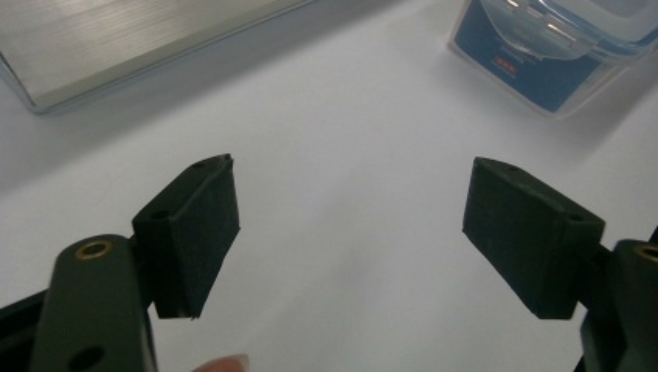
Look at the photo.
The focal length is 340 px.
Find the distance between point <385, 251> and point <547, 301>. [metres] Number only.
0.107

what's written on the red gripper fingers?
The fingers are black, not red, and no writing is visible on them.

Does the box seen at <561, 47> or point <385, 251> sit farther from the camera?
box seen at <561, 47>

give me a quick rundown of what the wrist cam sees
Two dark gripper fingers are open over a mostly bare white surface. A flat silvery item with clear edges is partly in view at the top left, and a clear plastic container is cut off at the top right. A bit of a person's fingertip shows at the bottom edge.

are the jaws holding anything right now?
No, nothing between them.

Estimate the camera's range to point <547, 301>. [metres] Number only.
0.081

